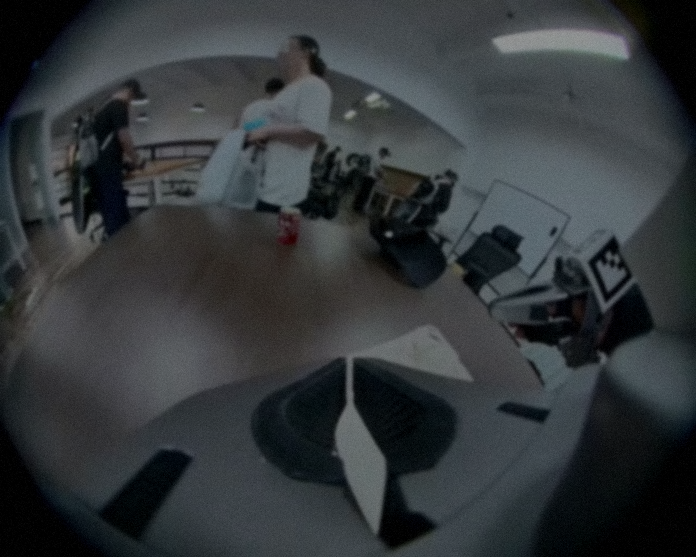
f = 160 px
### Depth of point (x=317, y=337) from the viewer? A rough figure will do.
About 23 cm from the camera.

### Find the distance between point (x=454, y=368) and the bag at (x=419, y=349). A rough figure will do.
~8 cm

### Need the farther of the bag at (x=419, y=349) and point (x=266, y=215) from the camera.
It would be point (x=266, y=215).

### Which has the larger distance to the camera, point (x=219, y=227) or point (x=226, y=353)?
I think point (x=219, y=227).

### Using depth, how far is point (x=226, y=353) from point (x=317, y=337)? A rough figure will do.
My estimate is 12 cm.

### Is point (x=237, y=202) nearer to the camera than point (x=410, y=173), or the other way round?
The closer one is point (x=237, y=202).

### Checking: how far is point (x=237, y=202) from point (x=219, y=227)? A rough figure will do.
Close to 36 cm.

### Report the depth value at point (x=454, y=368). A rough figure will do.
Estimated at 24 cm.

